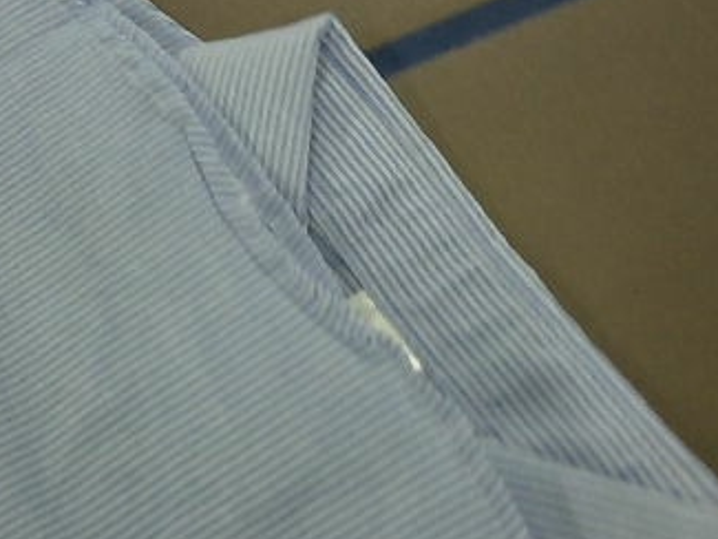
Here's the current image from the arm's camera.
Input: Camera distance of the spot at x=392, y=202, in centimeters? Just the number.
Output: 26.2
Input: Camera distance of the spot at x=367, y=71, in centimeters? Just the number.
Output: 26.7
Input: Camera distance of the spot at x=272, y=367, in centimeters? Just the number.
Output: 24.8
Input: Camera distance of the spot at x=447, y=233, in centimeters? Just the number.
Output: 26.2
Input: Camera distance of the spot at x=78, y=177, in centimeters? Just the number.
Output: 26.8
